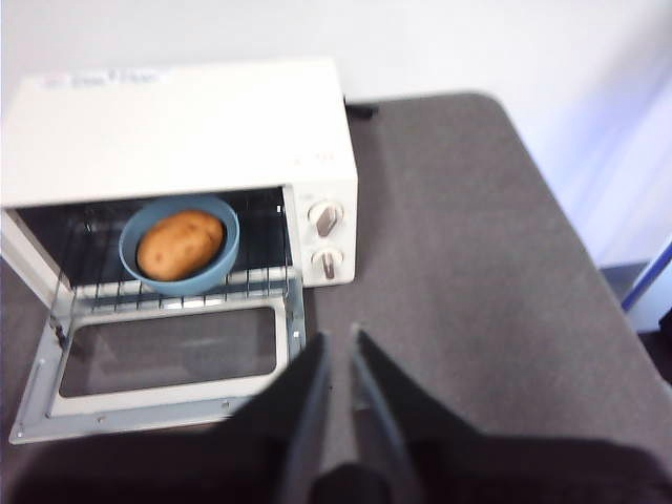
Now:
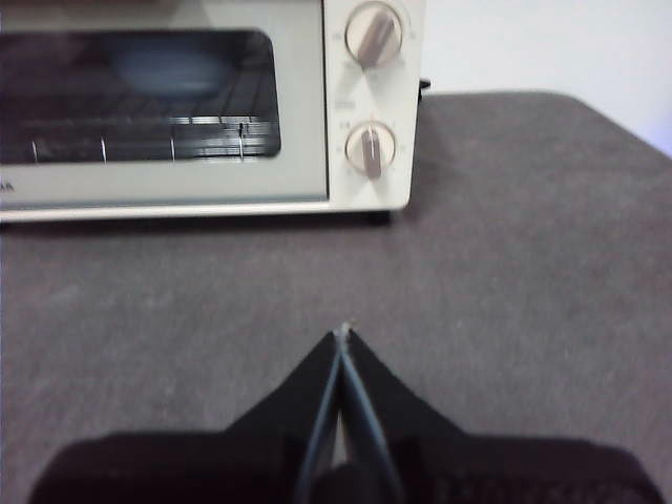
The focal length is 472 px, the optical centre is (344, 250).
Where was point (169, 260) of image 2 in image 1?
[204, 328]
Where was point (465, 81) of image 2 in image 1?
[409, 88]
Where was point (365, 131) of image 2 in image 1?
[323, 254]
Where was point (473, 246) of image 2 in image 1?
[396, 298]
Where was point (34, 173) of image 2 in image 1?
[111, 289]
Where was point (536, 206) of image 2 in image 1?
[443, 253]
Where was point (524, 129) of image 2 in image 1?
[450, 153]
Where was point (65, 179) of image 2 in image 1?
[131, 289]
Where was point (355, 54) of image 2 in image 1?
[314, 223]
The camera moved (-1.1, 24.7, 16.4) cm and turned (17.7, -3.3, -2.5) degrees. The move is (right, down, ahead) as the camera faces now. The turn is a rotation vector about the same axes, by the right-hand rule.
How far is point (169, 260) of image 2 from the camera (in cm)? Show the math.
Match in image 1: (204, 328)
Lens distortion: small
Corrected for the turn = (204, 328) rotated by (-17.7, 3.3, 2.5) degrees = (213, 482)
Shift in y = 482 − 260 = 222 px
Pixels from centre = 482 − 250 = 232 px
Depth = (focal length × move down − pixels from centre × move ahead) / shift = (472 × 24.7 − 232 × 16.4) / 222 = (11658.4 − 3804.8) / 222 = 7853.6 / 222 = 35.4 cm
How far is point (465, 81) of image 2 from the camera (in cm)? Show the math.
Match in image 1: (409, 88)
Lens distortion: small
Corrected for the turn = (409, 88) rotated by (-17.7, 3.3, 2.5) degrees = (437, 242)
Shift in y = 242 − 81 = 161 px
Pixels from centre = 242 − 250 = -8 px
Depth = (focal length × move down − pixels from centre × move ahead) / shift = (472 × 24.7 − (-8) × 16.4) / 161 = (11658.4 − (-131.2)) / 161 = 11789.6 / 161 = 73.2 cm
